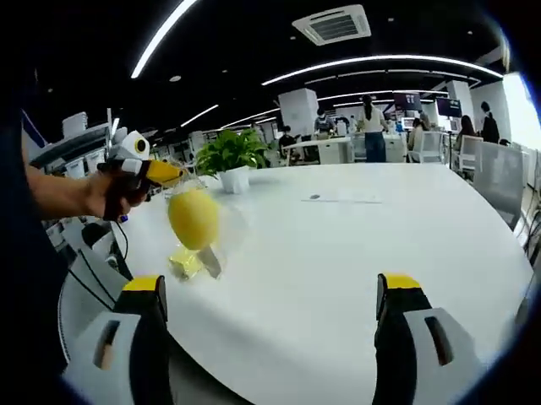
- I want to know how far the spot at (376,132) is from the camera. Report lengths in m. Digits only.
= 2.27
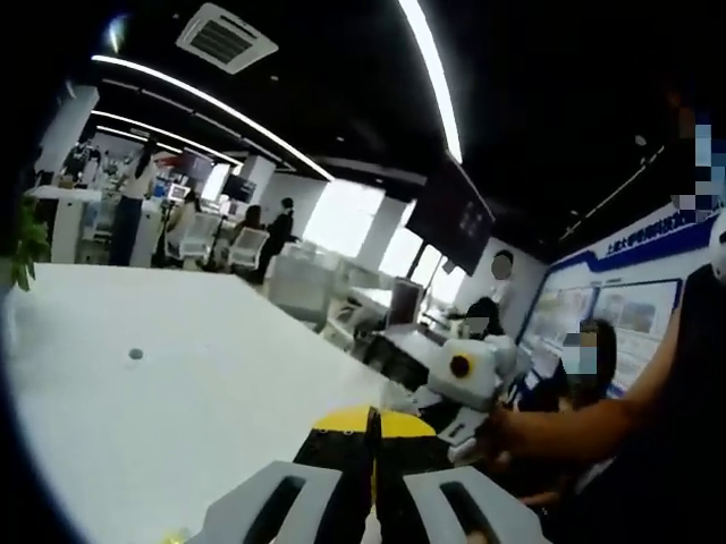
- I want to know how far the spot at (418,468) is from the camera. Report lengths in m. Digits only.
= 0.05
